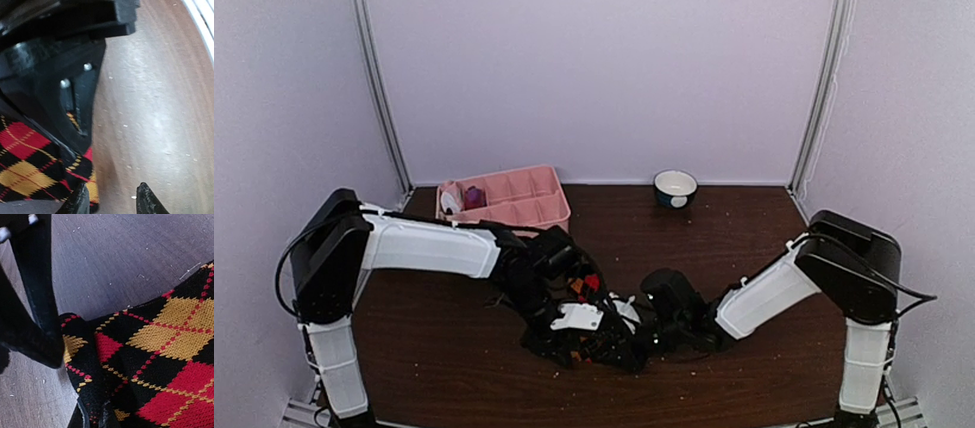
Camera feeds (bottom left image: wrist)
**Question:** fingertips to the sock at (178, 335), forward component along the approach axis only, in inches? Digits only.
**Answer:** 0.4

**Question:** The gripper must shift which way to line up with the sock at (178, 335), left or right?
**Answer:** right

